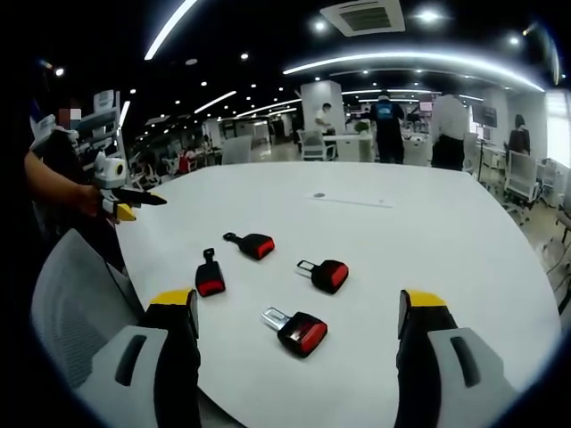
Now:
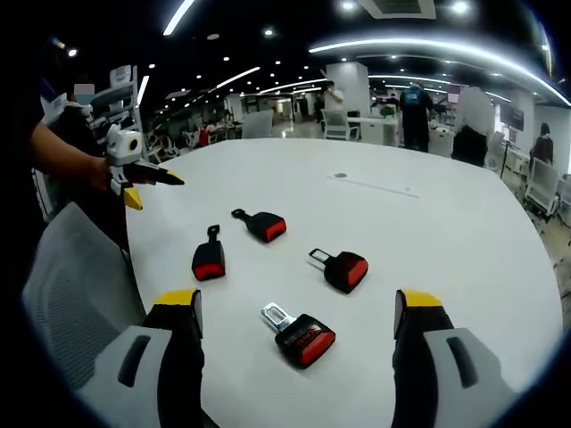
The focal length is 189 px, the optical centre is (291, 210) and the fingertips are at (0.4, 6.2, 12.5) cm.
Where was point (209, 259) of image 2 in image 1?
[209, 277]
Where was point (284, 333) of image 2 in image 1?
[283, 329]
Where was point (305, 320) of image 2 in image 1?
[300, 316]
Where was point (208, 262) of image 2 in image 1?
[208, 280]
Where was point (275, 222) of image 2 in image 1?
[264, 241]
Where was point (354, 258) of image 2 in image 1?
[335, 264]
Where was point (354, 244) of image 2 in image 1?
[335, 254]
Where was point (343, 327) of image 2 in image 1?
[333, 320]
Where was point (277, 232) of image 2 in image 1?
[266, 250]
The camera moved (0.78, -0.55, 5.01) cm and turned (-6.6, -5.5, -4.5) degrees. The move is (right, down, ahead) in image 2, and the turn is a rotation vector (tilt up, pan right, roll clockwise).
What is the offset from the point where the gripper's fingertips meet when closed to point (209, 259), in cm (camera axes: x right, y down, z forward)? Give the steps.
Same point in image 1: (209, 277)
Lens distortion: too large to triangulate
Estimated depth ~ 27.0 cm
Right of the camera ~ -12.9 cm
Down from the camera ~ 7.7 cm
Offset = (right, down, depth) - fingertips = (-12.9, 7.7, 27.0) - (0.4, 6.2, 12.5) = (-13.3, 1.5, 14.5) cm
Between the fingers? no
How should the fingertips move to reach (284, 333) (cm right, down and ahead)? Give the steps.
Same point in image 1: (283, 329)
Lens distortion: significant, but it mostly cancels in the depth
Corrected for the turn = (283, 329) rotated by (6.6, 5.5, 4.5) degrees = (293, 300)
Disparity in y = 300 - 333 = -33 px
Pixels from centre = 300 - 210 = 90 px
Depth = (focal length * move down - pixels from centre * move ahead) / disparity = (189 * (-0.55) - 90 * 5.01) / (-33) = (-103.95 - 450.9) / (-33) = -554.85 / (-33) = 16.8 cm
Right of the camera ~ -0.8 cm
Down from the camera ~ 13.0 cm
Offset = (right, down, depth) - fingertips = (-0.8, 13.0, 16.8) - (0.4, 6.2, 12.5) = (-1.2, 6.8, 4.3) cm
Between the fingers? no
